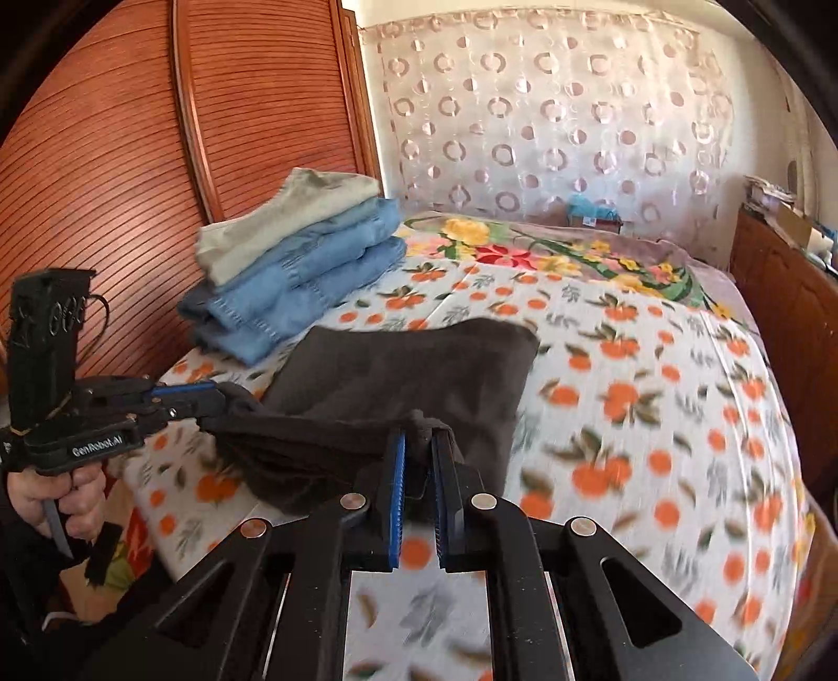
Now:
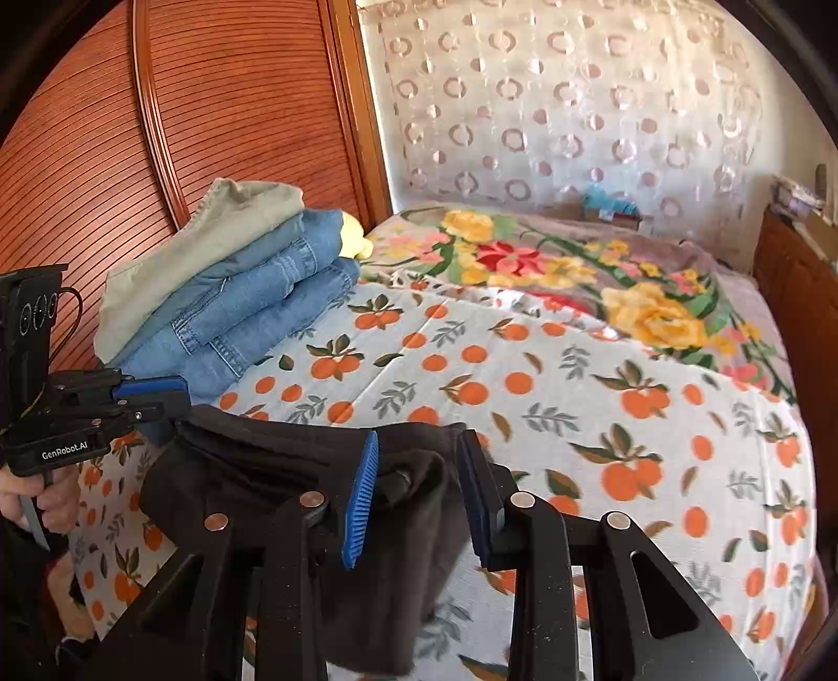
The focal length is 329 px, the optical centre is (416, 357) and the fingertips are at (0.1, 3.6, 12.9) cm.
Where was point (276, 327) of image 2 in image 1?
[354, 277]
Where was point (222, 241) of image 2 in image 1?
[326, 204]
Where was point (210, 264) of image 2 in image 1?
[315, 221]
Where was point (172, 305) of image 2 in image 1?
[283, 247]
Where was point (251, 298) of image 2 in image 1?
[340, 252]
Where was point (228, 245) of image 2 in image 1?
[329, 209]
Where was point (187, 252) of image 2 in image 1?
[291, 212]
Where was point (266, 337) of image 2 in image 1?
[346, 284]
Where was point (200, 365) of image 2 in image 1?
[295, 299]
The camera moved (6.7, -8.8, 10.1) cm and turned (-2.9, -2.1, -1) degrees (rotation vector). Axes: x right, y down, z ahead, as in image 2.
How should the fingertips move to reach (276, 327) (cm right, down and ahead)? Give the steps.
In image 1: (354, 277)
Lens distortion: too large to triangulate
Estimated depth ~ 27.2 cm
Right of the camera ~ -12.4 cm
Down from the camera ~ -2.6 cm
From the fingertips = (right, down, depth) - fingertips = (-12.4, -2.6, 27.2) - (0.1, 3.6, 12.9) = (-12.5, -6.2, 14.3) cm
If I closed now, would that point be between the fingertips? no
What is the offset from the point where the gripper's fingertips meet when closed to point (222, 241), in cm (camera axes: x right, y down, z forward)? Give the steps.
In image 1: (326, 204)
Lens distortion: too large to triangulate
Estimated depth ~ 20.8 cm
Right of the camera ~ -14.9 cm
Down from the camera ~ -8.9 cm
From the fingertips = (right, down, depth) - fingertips = (-14.9, -8.9, 20.8) - (0.1, 3.6, 12.9) = (-15.0, -12.5, 7.9) cm
If I closed now, would that point be between the fingertips? no
